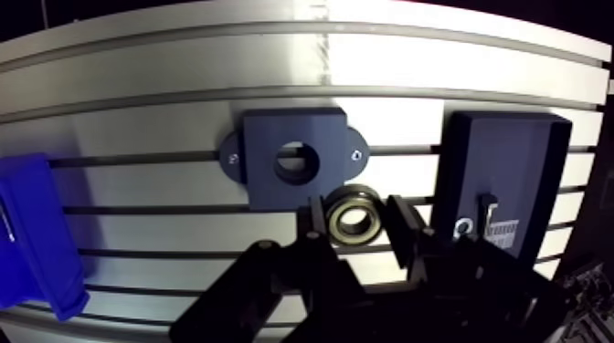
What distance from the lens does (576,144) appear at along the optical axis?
0.29 meters

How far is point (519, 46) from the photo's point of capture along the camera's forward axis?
0.26m

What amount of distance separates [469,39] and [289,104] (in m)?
0.17

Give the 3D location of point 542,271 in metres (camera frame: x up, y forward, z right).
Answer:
(-0.127, 0.364, 0.327)

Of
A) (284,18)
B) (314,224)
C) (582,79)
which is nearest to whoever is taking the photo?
(314,224)

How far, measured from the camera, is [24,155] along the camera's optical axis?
264mm

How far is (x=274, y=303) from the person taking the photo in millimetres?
131

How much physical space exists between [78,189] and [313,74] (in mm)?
238

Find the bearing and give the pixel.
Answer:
(354, 213)

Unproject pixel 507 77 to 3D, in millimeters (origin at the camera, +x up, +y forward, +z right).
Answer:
(87, 263, 191)

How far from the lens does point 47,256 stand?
0.26 metres

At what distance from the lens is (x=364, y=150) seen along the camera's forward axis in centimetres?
27.6

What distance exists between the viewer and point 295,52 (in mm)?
251

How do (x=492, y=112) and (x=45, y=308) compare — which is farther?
(x=45, y=308)

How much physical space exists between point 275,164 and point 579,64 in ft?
1.06

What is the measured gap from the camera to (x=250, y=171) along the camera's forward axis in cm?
26.1

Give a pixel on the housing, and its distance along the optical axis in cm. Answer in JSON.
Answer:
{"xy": [293, 157], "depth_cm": 27.6}

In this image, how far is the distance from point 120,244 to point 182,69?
0.595 ft

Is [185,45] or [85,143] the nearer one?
[185,45]
